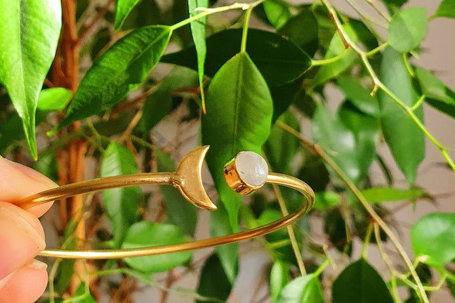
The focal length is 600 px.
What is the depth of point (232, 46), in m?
0.14
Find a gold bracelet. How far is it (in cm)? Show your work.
Location: (192, 190)
Edges: (19, 205), (307, 184)
Apparent size = sqrt((307 - 19)^2 + (205 - 184)^2) = 289 px
Physical size: about 5.8 cm
Depth = focal length * physical size / apparent size = 600 * 5.8 / 289 = 12.0 cm
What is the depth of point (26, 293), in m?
0.16
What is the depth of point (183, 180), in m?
0.12
